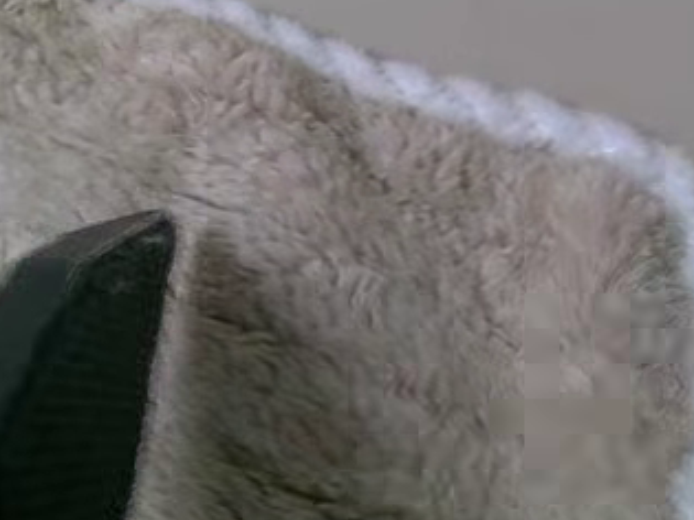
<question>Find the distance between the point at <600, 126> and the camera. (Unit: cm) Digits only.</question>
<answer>10</answer>
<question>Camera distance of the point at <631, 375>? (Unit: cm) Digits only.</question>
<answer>9</answer>
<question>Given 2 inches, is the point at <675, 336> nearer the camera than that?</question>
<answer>No</answer>
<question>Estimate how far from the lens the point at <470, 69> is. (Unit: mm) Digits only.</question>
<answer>120</answer>
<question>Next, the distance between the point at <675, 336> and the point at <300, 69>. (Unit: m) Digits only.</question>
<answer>0.06</answer>
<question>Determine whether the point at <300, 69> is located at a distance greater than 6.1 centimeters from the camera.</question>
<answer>Yes</answer>
